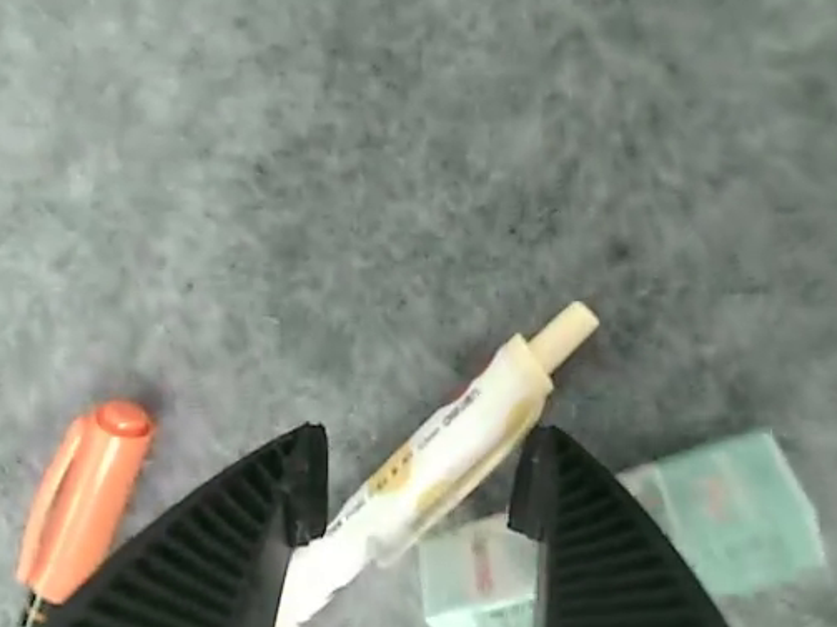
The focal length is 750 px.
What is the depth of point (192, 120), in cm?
13.1
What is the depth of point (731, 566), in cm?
11.1
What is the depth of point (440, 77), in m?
0.122
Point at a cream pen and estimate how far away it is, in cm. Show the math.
Position in the image: (440, 453)
Edges: (399, 449), (455, 504)
Size in pixels = √((455 − 399)² + (504 − 449)²) = 78 px
Real size ≈ 1.3 cm
Distance from the camera = focal length × real size / size in pixels = 750 × 1.3 / 78 = 12.5 cm
